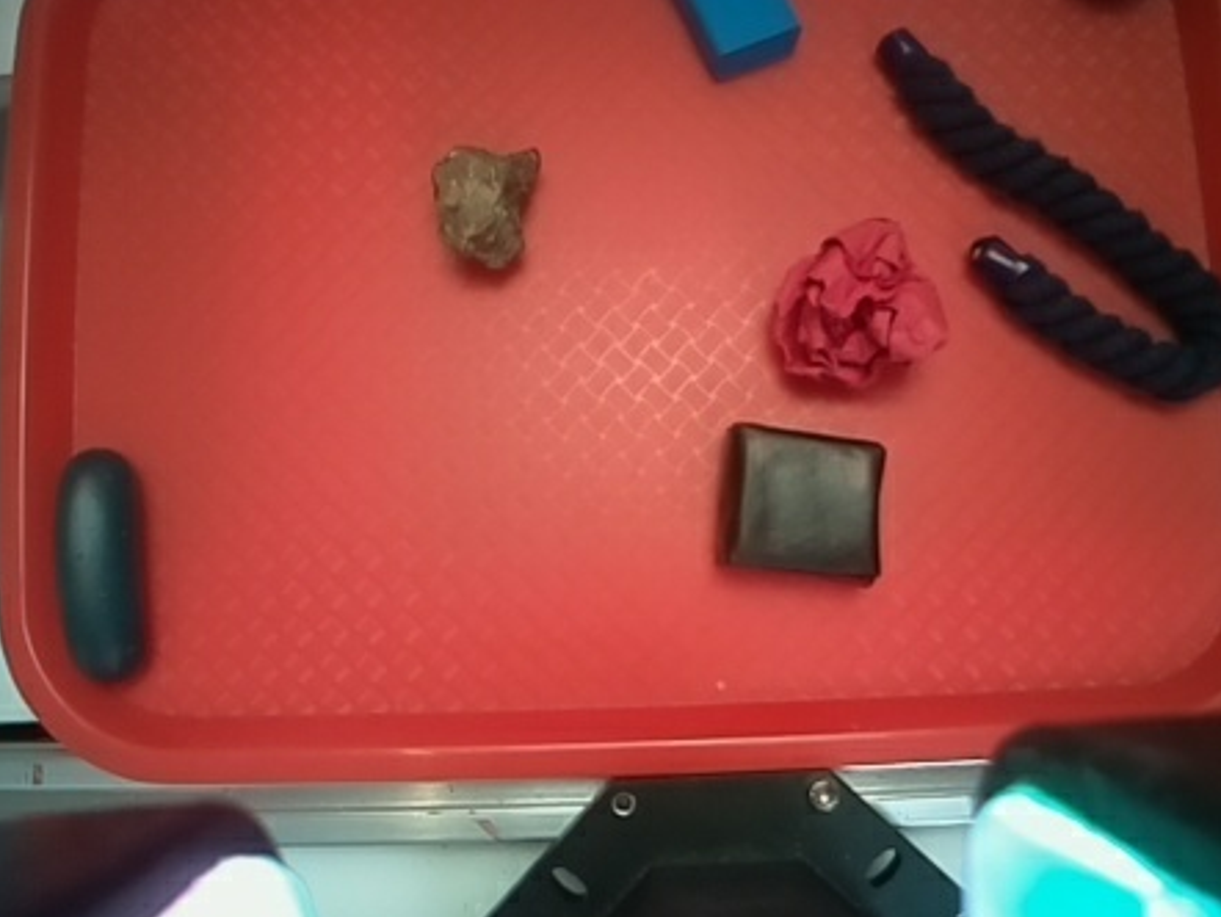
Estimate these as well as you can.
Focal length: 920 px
The camera's distance to the rock at (487,203) comes out to 26.0 cm.
The span of the rock at (487,203) from edge to edge is 2.8 cm.
